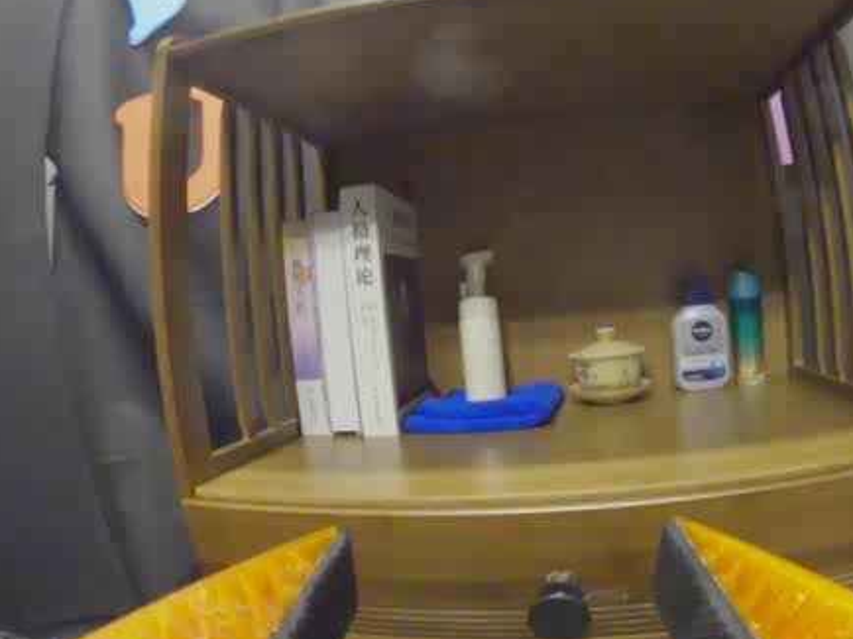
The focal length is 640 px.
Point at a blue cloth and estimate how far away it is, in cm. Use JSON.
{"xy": [449, 415], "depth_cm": 65.2}
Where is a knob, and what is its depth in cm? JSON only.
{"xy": [561, 616], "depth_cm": 34.0}
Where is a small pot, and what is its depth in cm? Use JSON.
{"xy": [606, 360], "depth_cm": 71.3}
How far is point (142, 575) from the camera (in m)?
1.044
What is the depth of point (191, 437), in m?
0.427
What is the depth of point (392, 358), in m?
0.651
